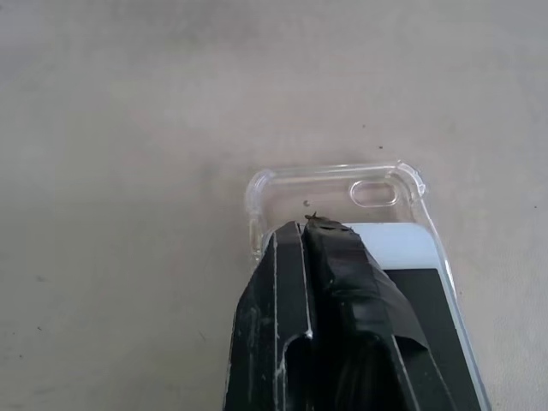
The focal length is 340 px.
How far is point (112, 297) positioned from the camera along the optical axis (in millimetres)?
91

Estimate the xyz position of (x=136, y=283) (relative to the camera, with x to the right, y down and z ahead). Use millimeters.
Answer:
(-37, 22, 93)

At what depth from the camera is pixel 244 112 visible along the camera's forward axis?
0.381 feet

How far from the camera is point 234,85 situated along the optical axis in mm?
121

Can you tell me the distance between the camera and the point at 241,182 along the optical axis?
0.10 metres

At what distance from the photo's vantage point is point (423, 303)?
96 mm

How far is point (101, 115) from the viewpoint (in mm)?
115

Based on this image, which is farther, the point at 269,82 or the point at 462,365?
the point at 269,82

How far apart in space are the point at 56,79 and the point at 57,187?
4.5 centimetres

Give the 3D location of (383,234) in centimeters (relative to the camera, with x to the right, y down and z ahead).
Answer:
(3.5, 0.9, 10.6)

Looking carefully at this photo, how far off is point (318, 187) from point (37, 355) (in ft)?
0.29

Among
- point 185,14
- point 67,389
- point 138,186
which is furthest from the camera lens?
point 185,14

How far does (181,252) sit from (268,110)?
56 mm

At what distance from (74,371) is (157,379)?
22 millimetres

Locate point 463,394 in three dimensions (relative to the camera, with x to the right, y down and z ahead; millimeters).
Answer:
(48, 47, 82)

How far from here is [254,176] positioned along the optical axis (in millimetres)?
106

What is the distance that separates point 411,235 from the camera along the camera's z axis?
0.11 m

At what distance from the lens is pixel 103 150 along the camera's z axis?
4.31 inches

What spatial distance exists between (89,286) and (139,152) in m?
0.04

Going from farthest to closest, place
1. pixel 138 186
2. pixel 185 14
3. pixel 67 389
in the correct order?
pixel 185 14, pixel 138 186, pixel 67 389

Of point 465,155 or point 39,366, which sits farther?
point 465,155

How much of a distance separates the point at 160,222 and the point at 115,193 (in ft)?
0.06
